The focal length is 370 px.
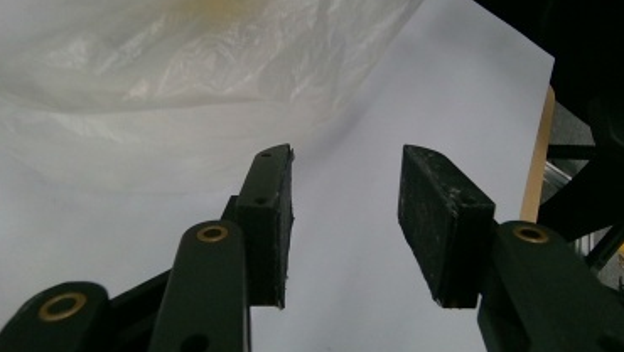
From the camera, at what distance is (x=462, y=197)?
7.8 cm

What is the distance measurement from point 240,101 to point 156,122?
0.194ft

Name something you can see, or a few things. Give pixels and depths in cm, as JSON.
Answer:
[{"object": "bag", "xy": [162, 53], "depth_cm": 25.2}]

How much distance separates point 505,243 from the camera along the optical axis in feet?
0.23

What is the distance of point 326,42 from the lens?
312mm

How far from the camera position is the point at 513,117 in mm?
359

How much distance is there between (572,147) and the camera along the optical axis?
1403 millimetres

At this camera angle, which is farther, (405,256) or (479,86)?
(479,86)

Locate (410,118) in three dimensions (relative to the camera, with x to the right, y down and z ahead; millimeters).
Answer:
(84, -49, 312)

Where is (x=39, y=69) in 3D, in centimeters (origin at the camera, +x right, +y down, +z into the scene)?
(-16.7, -6.5, 22.1)

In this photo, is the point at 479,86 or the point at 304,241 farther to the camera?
the point at 479,86

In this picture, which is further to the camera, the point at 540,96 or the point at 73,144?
the point at 540,96

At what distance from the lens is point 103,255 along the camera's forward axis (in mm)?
194

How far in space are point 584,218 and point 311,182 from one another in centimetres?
40.2

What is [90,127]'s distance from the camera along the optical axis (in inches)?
8.54

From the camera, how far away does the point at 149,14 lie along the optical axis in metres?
0.26

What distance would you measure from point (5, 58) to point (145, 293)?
23.3 centimetres

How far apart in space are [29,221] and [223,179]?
4.07 inches
